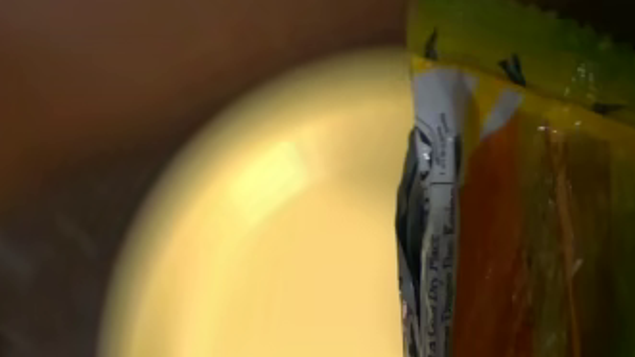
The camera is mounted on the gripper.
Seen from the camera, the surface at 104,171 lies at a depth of 9.8 inches.
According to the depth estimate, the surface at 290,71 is 8.8 inches from the camera.
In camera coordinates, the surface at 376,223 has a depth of 7.7 inches.
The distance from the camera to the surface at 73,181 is 10.0 inches.
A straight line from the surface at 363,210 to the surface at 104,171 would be 4.2 inches long.
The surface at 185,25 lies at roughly 9.8 inches from the camera.
